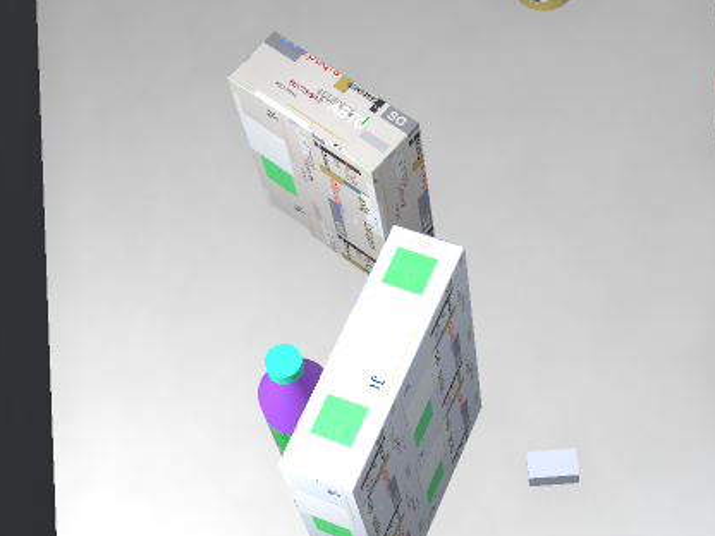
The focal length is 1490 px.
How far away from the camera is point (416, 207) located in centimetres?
134.2

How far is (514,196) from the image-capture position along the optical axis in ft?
4.770

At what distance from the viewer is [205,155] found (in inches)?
59.84

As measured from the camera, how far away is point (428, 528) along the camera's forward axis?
129.7cm

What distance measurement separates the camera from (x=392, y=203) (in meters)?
1.297

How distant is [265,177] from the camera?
1425mm

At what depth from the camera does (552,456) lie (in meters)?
1.299

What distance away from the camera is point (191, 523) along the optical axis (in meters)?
1.329

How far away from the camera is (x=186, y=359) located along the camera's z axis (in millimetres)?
1409
